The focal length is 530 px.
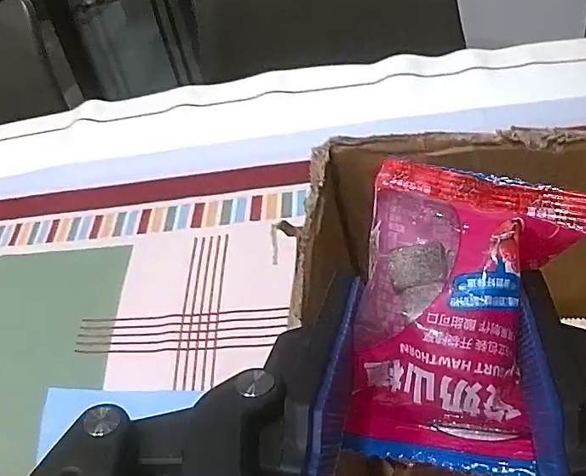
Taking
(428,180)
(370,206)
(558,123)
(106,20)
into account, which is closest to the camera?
(428,180)

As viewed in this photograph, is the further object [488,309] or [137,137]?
[137,137]

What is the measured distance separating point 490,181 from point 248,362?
0.779 ft

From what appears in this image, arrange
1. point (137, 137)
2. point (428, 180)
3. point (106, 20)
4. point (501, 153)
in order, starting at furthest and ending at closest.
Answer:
1. point (106, 20)
2. point (137, 137)
3. point (501, 153)
4. point (428, 180)

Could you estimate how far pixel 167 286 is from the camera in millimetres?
373

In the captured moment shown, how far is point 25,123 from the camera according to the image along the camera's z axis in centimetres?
58.2

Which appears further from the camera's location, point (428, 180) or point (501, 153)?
point (501, 153)

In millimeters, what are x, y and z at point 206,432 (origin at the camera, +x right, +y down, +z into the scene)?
(-14, 29, 76)

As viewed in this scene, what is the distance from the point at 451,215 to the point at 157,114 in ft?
1.534

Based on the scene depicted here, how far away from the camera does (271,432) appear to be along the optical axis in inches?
3.15

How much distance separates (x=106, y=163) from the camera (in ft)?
1.595

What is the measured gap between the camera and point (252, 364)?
318mm

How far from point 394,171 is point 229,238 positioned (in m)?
0.270

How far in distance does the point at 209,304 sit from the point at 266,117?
0.201 m

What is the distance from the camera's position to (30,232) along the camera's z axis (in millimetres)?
446

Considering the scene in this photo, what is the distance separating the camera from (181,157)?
0.465 metres

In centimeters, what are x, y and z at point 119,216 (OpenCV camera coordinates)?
(-14.9, -1.3, 43.2)

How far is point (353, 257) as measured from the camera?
0.791 feet

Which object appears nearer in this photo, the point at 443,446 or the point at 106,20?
the point at 443,446

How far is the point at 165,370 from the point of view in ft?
1.074

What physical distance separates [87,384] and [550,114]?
42.3 centimetres

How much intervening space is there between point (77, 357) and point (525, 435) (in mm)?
330

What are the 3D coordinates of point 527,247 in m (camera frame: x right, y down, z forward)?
(0.049, 0.003, 0.103)
